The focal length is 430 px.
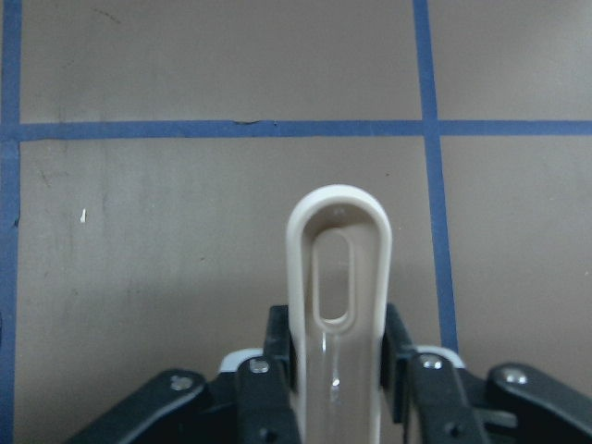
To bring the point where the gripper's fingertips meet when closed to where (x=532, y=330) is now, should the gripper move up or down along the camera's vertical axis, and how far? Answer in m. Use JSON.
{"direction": "down", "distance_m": 0.025}

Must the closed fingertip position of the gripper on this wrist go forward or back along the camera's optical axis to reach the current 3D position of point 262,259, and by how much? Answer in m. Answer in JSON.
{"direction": "forward", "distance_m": 0.082}

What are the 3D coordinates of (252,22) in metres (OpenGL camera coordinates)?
(-0.031, 0.118, -0.258)

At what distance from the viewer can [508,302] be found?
251mm

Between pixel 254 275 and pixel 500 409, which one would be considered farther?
pixel 254 275

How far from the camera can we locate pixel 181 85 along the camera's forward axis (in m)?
0.249

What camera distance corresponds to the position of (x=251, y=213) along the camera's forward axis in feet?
0.798

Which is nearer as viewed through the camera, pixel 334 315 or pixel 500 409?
pixel 500 409

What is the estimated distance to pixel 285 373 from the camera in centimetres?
11.9

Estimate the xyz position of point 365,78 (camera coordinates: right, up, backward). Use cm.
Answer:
(3.8, 8.6, -26.0)

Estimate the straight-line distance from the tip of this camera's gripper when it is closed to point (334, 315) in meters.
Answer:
0.081

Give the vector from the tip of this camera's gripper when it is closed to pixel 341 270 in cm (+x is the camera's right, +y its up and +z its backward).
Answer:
(1.0, 1.1, -8.4)

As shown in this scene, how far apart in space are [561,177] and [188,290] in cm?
23.2

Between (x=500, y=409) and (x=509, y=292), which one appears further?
(x=509, y=292)

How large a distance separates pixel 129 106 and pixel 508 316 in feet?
0.815

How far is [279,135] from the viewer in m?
0.251

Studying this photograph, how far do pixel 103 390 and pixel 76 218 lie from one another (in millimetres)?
92

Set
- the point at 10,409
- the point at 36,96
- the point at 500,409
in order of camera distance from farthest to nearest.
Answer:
the point at 36,96 > the point at 10,409 > the point at 500,409

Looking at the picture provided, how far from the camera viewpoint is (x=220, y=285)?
237 millimetres

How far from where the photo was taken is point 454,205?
0.839ft

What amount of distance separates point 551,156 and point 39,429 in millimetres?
326

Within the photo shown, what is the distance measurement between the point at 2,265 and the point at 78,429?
94 millimetres

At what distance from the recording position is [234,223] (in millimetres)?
242

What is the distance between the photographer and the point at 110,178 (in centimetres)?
23.8

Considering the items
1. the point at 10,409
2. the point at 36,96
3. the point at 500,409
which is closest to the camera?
the point at 500,409

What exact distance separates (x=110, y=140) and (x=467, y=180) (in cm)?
20.7

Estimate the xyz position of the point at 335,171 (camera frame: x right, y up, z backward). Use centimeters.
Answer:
(1.8, 2.9, -25.1)
